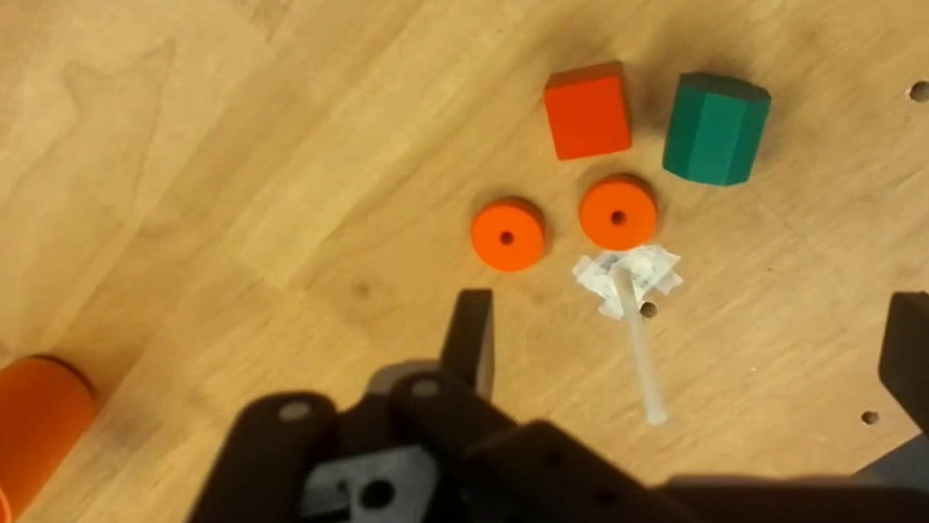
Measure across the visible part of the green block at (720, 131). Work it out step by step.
True size ~ 3.6 cm
Edge pixels: (671, 120), (759, 140)
Size in pixels = sqrt((759 - 671)**2 + (140 - 120)**2) = 90 px
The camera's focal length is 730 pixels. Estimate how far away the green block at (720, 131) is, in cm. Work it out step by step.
Distance from the camera = focal length * true size / size in pixels = 730 * 3.6 / 90 = 29.2 cm
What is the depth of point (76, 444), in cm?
46.6
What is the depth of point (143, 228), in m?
0.390
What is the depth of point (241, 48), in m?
0.341
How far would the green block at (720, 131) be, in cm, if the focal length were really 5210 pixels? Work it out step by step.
Distance from the camera = focal length * true size / size in pixels = 5210 * 3.6 / 90 = 208.4 cm
